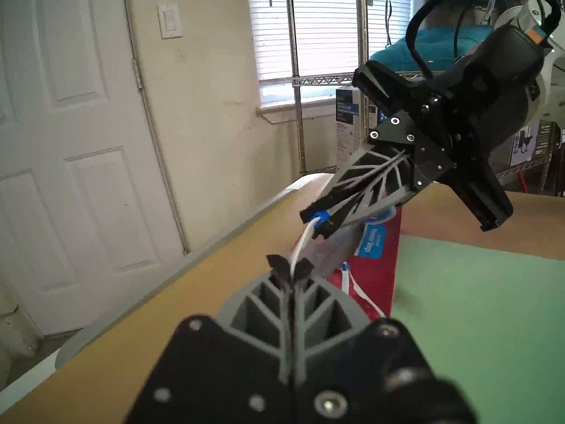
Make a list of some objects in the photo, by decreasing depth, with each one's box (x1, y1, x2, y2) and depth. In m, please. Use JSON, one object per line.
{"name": "teal fabric", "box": [370, 25, 493, 72], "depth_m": 0.914}
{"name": "white light switch", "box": [158, 3, 183, 39], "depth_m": 0.829}

